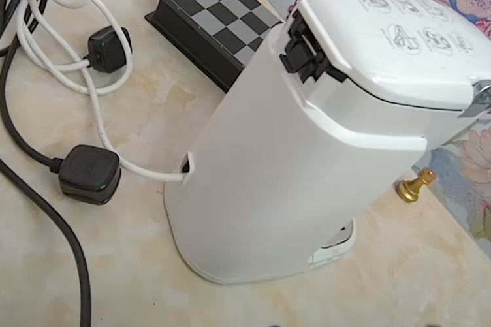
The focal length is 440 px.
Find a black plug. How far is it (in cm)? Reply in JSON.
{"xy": [90, 172], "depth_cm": 34.8}
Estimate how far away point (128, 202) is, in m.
0.391
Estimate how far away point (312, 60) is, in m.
0.260
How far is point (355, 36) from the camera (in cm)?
24.9
